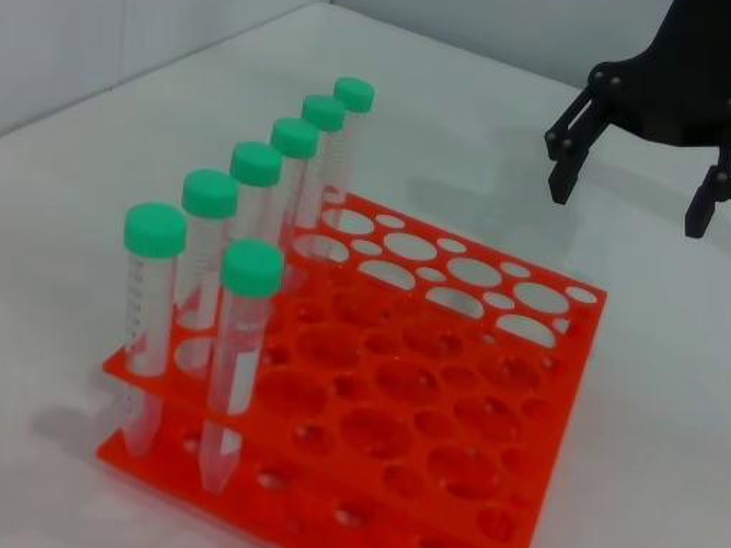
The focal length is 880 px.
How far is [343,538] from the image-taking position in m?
0.342

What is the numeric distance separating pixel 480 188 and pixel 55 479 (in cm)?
40.8

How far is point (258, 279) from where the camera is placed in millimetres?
292

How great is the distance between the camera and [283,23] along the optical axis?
0.867 m

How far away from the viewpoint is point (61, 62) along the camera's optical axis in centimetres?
58.5

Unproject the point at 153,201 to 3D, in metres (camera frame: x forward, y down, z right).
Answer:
(0.535, -0.044, -0.129)

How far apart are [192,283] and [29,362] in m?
0.100

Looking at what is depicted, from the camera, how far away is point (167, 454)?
1.160 feet

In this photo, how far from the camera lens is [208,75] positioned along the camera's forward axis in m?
0.716

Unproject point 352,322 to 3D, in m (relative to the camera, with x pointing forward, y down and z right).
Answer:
(0.408, 0.023, -0.006)

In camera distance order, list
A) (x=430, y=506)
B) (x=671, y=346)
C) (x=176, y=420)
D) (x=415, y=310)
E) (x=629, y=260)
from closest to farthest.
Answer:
(x=430, y=506), (x=176, y=420), (x=415, y=310), (x=671, y=346), (x=629, y=260)

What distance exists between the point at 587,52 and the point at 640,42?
1.99 inches

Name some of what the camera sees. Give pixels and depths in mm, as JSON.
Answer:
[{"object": "rack", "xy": [550, 418], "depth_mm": 375}]

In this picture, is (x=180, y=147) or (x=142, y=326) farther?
(x=180, y=147)

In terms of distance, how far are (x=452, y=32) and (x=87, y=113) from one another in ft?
1.491

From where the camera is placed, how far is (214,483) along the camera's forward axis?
34.2cm

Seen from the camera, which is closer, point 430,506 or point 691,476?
point 430,506

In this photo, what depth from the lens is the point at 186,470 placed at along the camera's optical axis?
35.1cm
